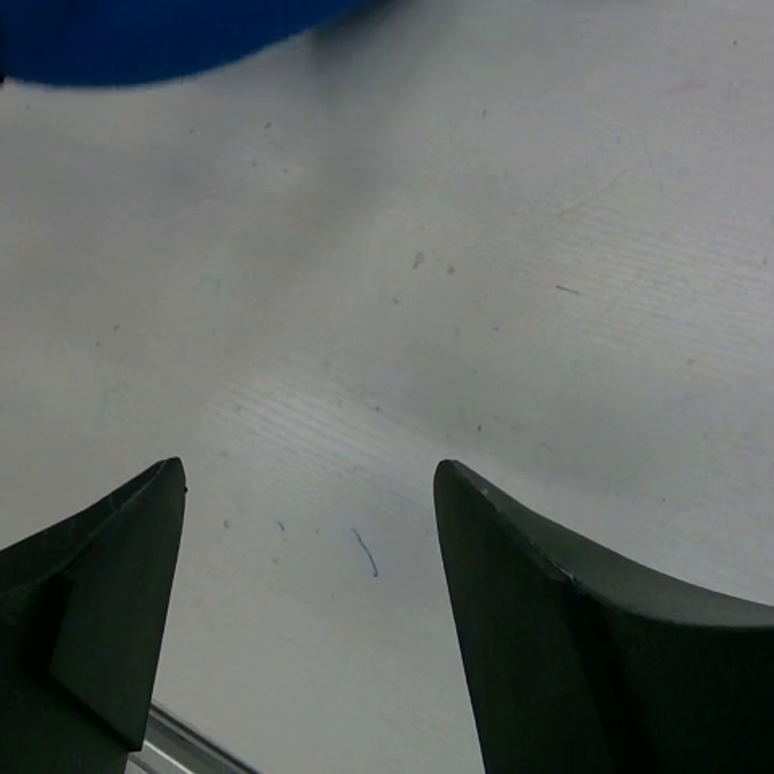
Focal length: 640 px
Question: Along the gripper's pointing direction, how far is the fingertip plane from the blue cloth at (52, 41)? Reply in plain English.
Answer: Looking down the gripper's axis, the fingertips are behind the blue cloth at (52, 41) by 11.4 centimeters.

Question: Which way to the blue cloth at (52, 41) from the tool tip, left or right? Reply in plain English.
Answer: Horizontally, the blue cloth at (52, 41) is offset from the gripper to the left.

